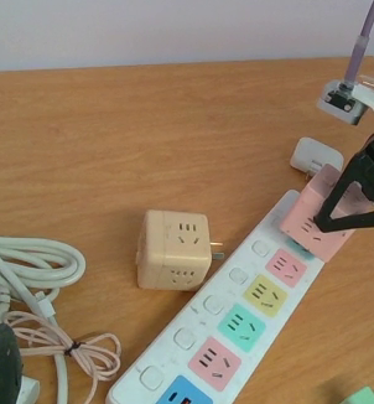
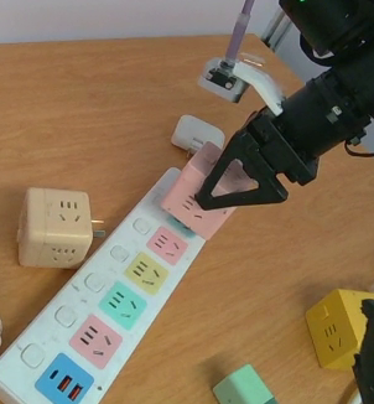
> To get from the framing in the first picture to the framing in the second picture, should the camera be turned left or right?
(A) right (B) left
(A)
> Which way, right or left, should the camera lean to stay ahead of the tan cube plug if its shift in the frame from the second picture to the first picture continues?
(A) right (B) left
(A)
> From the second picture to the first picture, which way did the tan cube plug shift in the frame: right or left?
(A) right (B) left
(A)
